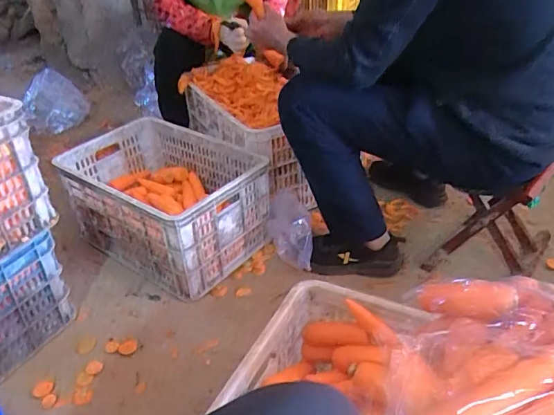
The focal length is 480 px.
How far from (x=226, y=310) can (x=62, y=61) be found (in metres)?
2.009

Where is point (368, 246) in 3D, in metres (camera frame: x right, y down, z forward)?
(0.228, 0.097, 1.184)

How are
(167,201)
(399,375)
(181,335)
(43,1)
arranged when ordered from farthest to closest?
(43,1)
(167,201)
(181,335)
(399,375)

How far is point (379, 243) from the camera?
3.903 feet

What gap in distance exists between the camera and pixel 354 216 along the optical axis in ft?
3.975

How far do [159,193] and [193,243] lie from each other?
31.3 cm

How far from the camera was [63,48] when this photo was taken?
251.4 centimetres

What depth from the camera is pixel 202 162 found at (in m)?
1.428

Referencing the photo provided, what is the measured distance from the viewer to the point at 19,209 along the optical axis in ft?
3.180

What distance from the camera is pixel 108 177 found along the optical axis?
148.3 cm

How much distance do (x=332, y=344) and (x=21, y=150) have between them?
27.86 inches

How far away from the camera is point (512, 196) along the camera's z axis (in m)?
1.042

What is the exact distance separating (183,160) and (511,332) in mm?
1114

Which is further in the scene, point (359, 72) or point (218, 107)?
point (218, 107)

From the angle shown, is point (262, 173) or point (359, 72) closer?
point (359, 72)

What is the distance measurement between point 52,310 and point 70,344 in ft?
0.303

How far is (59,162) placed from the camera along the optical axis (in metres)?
1.305

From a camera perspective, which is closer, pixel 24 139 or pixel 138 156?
pixel 24 139

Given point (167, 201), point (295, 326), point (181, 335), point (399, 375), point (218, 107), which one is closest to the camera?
point (399, 375)

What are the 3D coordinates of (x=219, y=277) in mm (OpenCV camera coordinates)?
(-151, 184, 1245)

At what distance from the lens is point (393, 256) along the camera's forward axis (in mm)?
1204

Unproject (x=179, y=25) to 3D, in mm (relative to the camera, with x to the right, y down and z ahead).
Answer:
(-343, -641, 1678)

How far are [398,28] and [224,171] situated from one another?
671 mm
